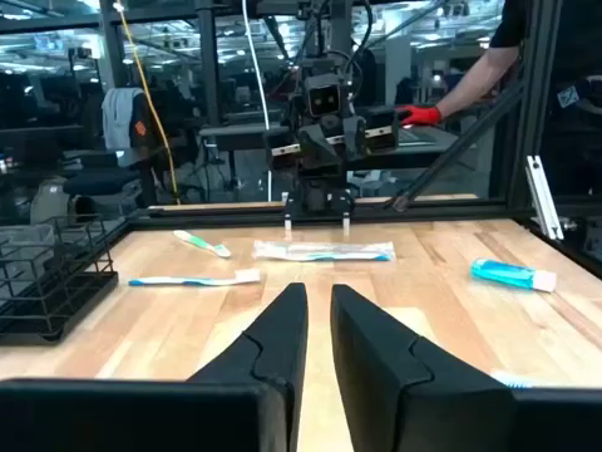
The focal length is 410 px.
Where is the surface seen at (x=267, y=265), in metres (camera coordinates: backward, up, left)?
(-0.601, -0.059, 0.050)

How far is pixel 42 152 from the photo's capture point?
2048mm

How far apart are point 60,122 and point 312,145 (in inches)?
143.27

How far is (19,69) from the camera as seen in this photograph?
128.83 inches

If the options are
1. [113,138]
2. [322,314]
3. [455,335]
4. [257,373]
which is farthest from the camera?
[113,138]

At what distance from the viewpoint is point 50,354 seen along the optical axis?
15.94 inches

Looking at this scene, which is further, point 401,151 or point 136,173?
point 136,173

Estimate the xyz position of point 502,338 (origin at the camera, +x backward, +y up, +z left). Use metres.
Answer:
(-0.413, -0.112, -0.200)

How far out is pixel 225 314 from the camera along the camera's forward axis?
0.47m

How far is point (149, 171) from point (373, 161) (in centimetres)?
147.5

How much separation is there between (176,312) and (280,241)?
0.834 ft

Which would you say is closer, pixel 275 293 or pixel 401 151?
pixel 275 293

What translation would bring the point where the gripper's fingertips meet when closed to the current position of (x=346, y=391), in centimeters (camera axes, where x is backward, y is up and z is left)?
(2.4, -1.5, -0.6)

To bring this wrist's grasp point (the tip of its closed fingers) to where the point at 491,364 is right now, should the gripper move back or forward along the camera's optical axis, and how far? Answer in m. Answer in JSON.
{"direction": "forward", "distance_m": 0.264}

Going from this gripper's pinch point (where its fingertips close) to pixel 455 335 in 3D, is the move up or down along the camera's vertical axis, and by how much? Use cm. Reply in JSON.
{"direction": "down", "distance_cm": 9.2}

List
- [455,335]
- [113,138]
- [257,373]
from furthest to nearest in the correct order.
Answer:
[113,138]
[455,335]
[257,373]

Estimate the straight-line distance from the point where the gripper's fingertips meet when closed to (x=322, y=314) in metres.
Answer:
0.37

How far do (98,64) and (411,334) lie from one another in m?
3.92

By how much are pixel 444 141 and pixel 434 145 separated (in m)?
0.05

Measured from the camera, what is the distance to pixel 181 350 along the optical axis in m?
0.41

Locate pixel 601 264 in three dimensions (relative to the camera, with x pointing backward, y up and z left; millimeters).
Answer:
(-559, -51, -400)

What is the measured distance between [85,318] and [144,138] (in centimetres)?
280.1

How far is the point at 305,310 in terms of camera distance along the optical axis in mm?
89

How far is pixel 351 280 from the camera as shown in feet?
1.79

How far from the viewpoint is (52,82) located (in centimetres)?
332.0

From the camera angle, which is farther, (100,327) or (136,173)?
(136,173)

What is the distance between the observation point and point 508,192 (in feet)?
2.46
